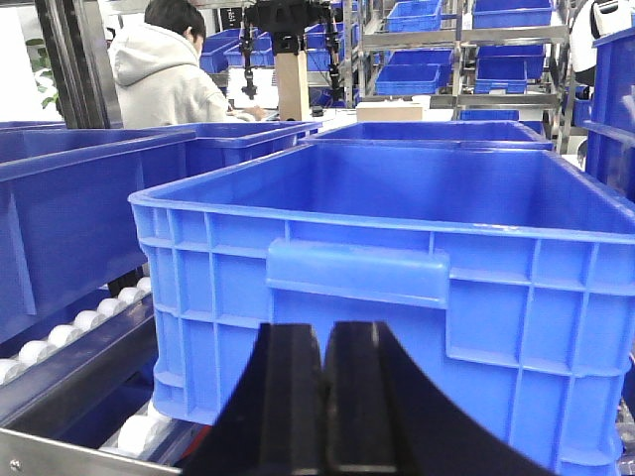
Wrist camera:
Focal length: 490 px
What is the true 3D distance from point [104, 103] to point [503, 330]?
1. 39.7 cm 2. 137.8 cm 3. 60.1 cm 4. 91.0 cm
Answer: 4
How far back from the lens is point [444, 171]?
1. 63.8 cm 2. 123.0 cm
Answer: 1
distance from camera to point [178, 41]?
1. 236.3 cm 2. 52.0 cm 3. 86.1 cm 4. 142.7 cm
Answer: 4
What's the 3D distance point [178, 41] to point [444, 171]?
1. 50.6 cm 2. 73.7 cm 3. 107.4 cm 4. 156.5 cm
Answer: 3
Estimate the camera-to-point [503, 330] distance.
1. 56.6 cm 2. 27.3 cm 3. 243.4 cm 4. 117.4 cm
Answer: 2
